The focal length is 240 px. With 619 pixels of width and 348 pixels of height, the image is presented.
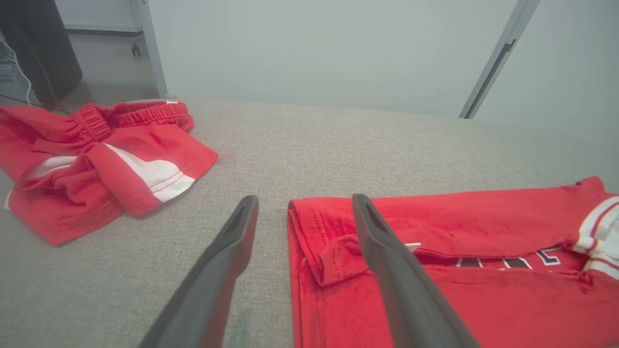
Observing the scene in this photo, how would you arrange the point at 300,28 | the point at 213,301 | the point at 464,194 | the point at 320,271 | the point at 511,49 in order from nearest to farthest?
the point at 213,301 < the point at 320,271 < the point at 464,194 < the point at 300,28 < the point at 511,49

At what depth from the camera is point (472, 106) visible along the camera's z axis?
814mm

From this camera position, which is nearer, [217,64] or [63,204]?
[63,204]

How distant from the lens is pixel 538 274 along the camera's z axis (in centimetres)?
19.6

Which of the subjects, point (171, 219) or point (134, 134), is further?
point (134, 134)

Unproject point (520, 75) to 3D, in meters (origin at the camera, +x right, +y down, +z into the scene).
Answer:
(0.686, -0.302, 0.745)

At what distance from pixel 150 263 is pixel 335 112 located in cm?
34.9

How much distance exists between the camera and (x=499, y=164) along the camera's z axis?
33.6cm

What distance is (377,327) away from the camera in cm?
16.4

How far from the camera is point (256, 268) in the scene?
186mm

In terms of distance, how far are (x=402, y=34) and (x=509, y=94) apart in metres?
0.461

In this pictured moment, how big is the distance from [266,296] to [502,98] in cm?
98.9

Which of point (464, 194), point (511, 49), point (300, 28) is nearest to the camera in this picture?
point (464, 194)

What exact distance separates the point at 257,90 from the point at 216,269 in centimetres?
69.5

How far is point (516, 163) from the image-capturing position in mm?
350

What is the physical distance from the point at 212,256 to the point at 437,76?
0.845 metres

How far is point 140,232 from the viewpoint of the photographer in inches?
7.81

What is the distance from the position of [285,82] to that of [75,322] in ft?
2.150

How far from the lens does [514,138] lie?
16.89 inches

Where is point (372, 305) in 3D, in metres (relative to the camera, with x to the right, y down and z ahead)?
(0.047, 0.100, 0.173)

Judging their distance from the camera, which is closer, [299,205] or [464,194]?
[299,205]

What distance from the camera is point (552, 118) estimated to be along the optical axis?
0.853 m

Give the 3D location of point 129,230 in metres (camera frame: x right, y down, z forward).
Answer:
(-0.150, 0.053, 0.200)
